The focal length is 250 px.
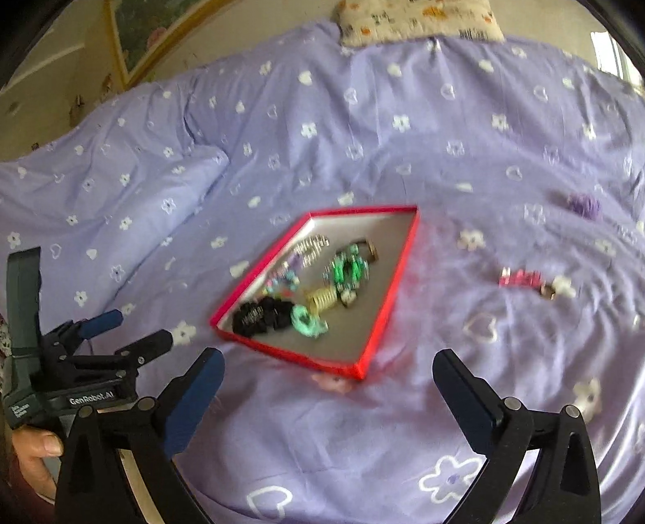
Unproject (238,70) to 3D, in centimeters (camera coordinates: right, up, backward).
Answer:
(-26.5, 61.1, -60.0)

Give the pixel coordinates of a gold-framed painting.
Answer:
(153, 31)

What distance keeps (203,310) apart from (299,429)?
26.2 centimetres

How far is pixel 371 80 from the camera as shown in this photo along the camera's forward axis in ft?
1.65

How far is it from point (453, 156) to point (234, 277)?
515 millimetres

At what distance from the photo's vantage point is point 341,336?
0.25m

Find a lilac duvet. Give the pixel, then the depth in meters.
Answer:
(362, 138), 0.569 meters

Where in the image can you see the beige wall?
[49,68]

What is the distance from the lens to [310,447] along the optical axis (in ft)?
0.48

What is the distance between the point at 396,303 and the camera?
0.864 ft

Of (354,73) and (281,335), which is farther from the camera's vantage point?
(354,73)

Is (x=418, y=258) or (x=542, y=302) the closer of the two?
(x=542, y=302)

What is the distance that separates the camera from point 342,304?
0.922ft

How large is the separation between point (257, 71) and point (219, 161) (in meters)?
0.33

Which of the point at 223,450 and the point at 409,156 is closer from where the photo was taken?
the point at 223,450

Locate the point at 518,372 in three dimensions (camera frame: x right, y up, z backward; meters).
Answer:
(0.167, -0.091, -0.152)

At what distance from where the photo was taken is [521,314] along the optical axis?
20.0 centimetres

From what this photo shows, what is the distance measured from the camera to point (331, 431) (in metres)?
0.15

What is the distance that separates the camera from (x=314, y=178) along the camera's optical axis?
59.5 cm

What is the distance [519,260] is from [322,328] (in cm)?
26.1

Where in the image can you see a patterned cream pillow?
(420, 15)
